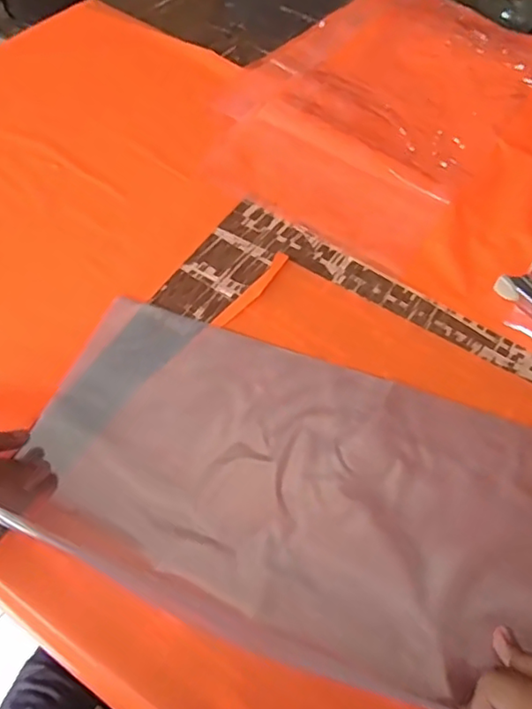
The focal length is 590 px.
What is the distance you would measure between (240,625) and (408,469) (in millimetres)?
146

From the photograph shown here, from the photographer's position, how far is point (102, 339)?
447 mm

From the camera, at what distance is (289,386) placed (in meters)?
0.429

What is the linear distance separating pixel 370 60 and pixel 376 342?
0.385 m

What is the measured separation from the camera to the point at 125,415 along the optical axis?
0.411 m

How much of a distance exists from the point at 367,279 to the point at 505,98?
303 mm

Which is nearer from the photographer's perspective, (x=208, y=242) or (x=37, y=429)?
(x=37, y=429)

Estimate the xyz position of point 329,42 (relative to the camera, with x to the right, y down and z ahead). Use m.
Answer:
(0.074, -0.364, 0.675)

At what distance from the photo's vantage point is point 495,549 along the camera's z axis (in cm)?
36.8

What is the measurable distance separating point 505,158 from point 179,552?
47.6 cm

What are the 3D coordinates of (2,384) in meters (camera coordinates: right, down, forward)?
(-0.209, 0.024, 0.472)

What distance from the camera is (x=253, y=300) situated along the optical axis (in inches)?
18.60

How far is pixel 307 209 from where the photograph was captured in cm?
53.5

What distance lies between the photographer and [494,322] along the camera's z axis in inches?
18.63

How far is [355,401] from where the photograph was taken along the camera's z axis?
0.421 metres

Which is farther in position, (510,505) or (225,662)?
(510,505)

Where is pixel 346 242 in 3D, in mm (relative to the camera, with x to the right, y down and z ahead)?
(71, -100, 514)

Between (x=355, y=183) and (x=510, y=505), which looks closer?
(x=510, y=505)

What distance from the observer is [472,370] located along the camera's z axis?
445 millimetres

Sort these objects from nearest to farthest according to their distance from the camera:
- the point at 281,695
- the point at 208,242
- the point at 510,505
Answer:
the point at 281,695 → the point at 510,505 → the point at 208,242

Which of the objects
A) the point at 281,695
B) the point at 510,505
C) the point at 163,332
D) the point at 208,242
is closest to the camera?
the point at 281,695

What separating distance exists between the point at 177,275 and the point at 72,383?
0.123 m

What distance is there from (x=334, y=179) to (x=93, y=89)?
0.274 m
